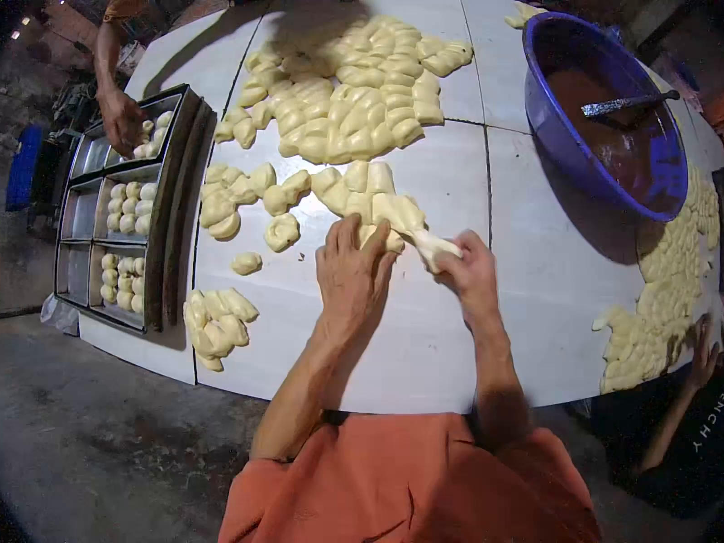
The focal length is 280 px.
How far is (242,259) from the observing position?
409 mm

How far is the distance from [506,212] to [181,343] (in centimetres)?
61.4

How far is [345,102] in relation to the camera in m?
0.400

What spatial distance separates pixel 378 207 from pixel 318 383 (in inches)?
10.30

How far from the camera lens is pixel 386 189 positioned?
1.323 ft

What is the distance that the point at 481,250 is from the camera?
13.18 inches

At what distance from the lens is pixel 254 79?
423mm

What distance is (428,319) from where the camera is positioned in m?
0.398

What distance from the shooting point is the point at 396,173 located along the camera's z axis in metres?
0.415

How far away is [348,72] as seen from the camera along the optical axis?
1.317 feet

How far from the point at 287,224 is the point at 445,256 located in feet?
0.782

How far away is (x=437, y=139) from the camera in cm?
40.9

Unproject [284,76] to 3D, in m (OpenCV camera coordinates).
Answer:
(-0.150, -0.373, 0.421)

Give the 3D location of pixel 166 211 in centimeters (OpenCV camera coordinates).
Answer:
(-33.6, -10.3, 38.4)

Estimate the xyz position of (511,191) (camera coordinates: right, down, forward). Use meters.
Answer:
(0.244, -0.131, 0.396)
